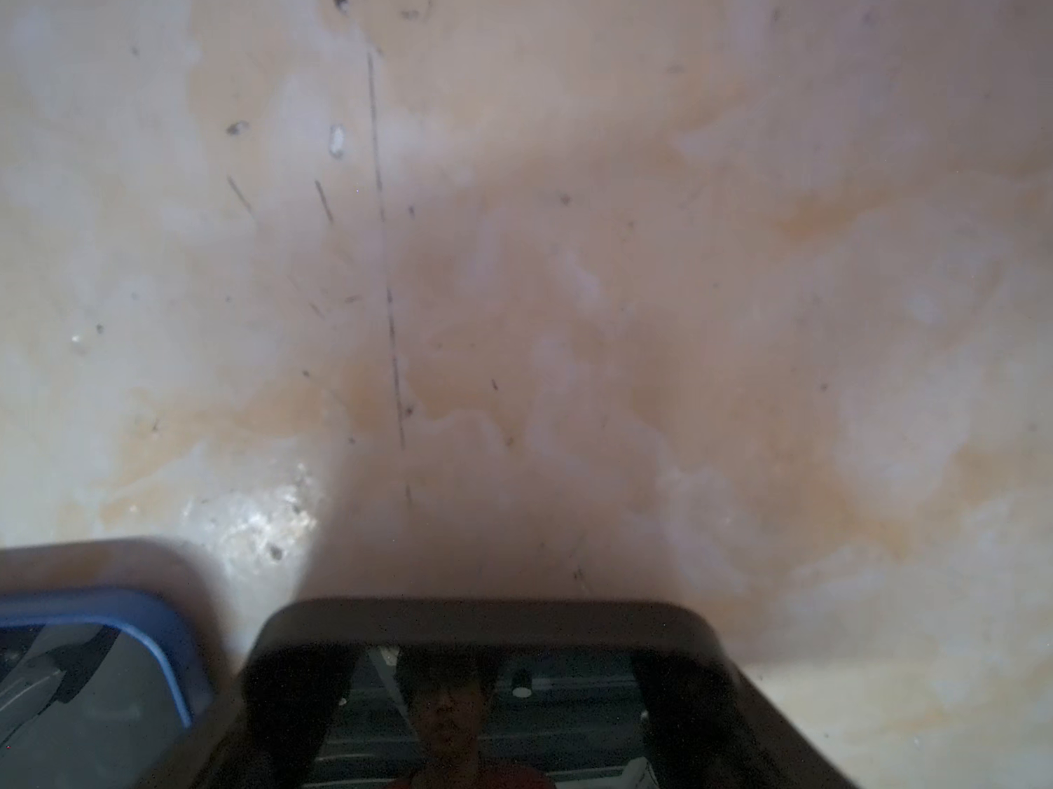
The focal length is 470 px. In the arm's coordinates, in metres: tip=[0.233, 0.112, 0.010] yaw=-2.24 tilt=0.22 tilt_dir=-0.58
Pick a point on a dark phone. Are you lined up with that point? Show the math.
Dark phone: pixel (735, 766)
Going straight down, the gripper lands at: (479, 648)
Error right in the image ≈ 0.033 m
Error up in the image ≈ 0.013 m (measured in the arm's xy plane; from this camera angle, the point appears below the landing spot)
Image right, in the arm's axes = (cos(yaw), sin(yaw)) = (cos(-2.24), sin(-2.24)) = (-0.620, -0.784)
Image up, in the arm's axes = (-sin(yaw), cos(yaw)) = (0.784, -0.620)
Move = error right × image right + error up × image up = 0.033 × (-0.620, -0.784) + 0.013 × (0.784, -0.620) = (-0.010, -0.034) m
Goal = tip + move = (0.233, 0.112) + (-0.010, -0.034) = (0.223, 0.078) m
Distance to move = √((-0.010)² + (-0.034)²) = 0.035 m
Lined up (within 0.02 m)? 0.035 ≥ 0.02, so no
